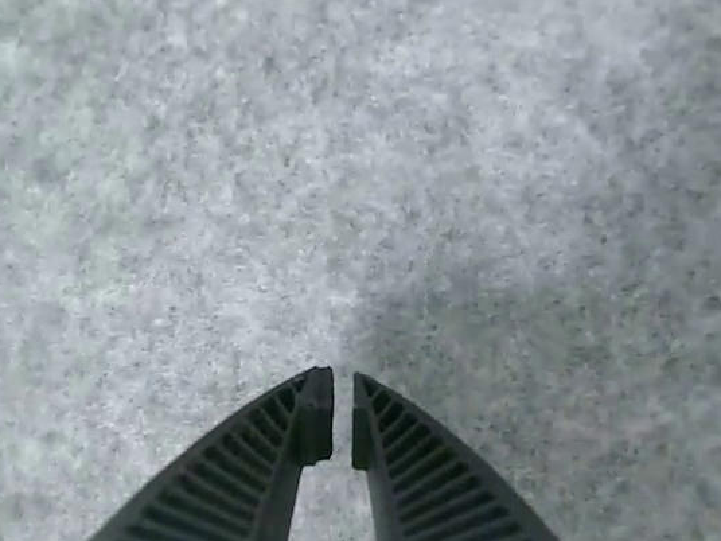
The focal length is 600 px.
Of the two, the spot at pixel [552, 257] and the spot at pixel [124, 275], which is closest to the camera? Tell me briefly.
The spot at pixel [552, 257] is closer.
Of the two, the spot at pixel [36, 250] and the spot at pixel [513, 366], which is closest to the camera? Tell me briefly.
The spot at pixel [513, 366] is closer.
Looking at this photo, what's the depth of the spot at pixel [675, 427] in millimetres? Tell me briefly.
Around 122 millimetres.
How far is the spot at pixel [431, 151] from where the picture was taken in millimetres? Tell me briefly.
About 140 millimetres from the camera.
